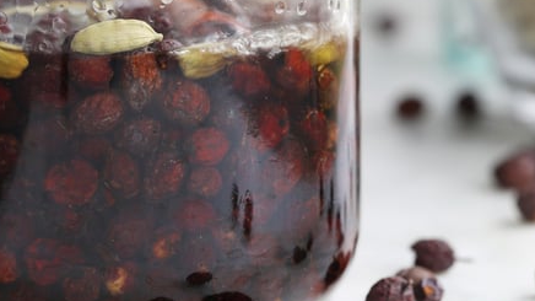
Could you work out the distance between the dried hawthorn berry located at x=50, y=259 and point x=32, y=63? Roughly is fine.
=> 4 cm.
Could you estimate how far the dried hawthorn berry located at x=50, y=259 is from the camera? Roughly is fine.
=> 45 cm.
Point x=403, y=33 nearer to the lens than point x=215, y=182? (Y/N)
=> N.
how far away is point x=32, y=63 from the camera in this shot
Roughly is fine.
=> 45 cm.
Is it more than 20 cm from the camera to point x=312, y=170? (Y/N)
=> Y.
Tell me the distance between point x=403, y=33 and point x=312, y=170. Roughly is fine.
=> 28 cm.
